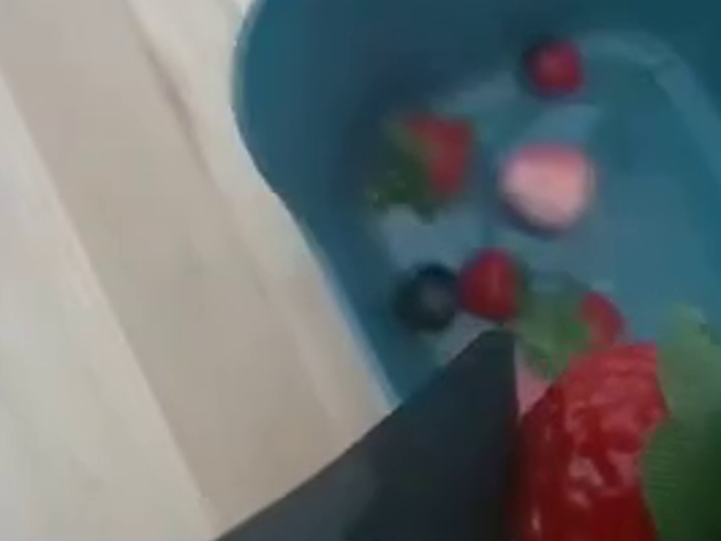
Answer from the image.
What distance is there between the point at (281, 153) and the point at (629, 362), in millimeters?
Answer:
Around 166 mm.
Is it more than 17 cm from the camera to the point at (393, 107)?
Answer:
Yes.
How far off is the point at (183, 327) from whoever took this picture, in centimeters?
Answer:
Around 32.9 cm.
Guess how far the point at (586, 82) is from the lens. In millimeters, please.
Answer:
Around 335 mm.
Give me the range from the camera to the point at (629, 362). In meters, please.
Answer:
Around 0.089 m.
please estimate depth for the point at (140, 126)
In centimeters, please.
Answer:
Around 33.9 cm.
